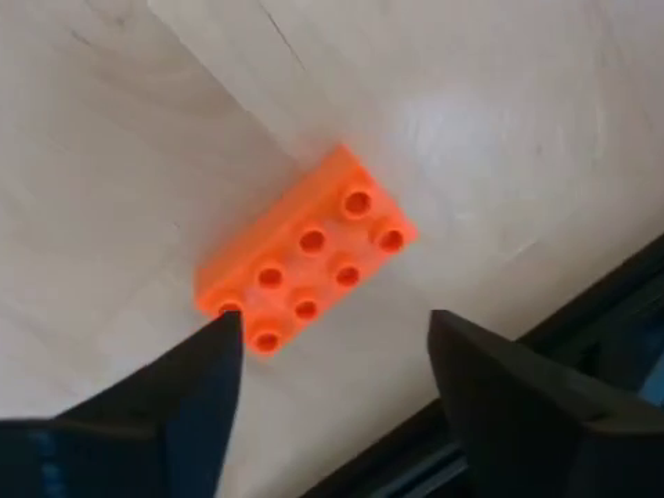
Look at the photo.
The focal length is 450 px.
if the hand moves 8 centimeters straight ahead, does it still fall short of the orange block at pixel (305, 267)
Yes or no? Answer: No.
